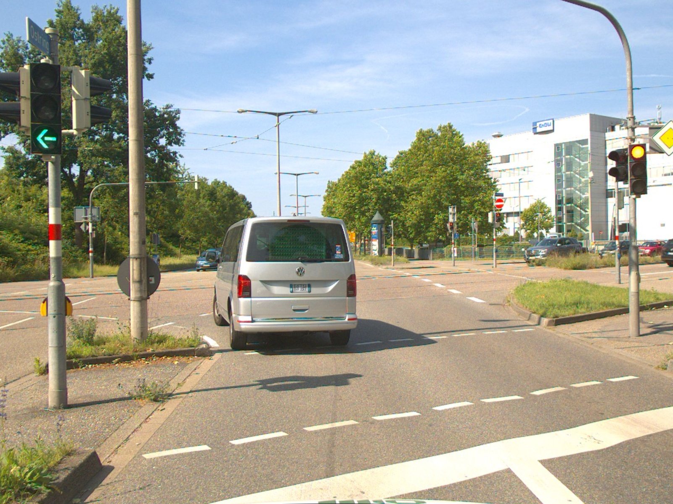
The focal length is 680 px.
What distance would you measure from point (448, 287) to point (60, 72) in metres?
19.2

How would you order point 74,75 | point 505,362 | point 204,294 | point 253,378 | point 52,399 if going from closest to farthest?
point 74,75
point 52,399
point 253,378
point 505,362
point 204,294

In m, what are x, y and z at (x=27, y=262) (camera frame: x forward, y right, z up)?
(38.81, -17.66, -0.57)

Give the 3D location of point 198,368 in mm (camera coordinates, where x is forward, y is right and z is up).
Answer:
(8817, -1795, -1439)

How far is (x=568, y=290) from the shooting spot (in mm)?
18044

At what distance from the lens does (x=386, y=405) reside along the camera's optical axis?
670 centimetres

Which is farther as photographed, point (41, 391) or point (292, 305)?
point (292, 305)

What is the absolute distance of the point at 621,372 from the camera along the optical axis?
848 cm

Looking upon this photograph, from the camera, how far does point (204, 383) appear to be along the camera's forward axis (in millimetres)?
7725

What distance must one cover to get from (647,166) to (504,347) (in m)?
3.81

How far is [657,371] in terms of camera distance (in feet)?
28.2

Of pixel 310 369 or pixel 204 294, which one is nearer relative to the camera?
pixel 310 369

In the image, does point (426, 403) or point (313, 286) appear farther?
point (313, 286)

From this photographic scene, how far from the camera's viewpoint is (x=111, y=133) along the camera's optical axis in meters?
54.5

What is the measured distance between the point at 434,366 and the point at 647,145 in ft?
18.0

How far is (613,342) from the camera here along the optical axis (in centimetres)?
1102

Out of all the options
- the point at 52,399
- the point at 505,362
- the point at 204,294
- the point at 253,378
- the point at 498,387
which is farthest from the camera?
the point at 204,294

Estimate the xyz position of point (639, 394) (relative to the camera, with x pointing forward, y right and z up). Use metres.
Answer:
(7.30, 3.26, -1.46)

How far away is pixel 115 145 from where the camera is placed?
53498 mm

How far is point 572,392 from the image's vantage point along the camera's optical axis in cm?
729

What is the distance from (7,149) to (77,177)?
10.9 metres

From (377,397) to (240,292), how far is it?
308cm

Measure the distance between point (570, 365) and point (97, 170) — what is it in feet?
159
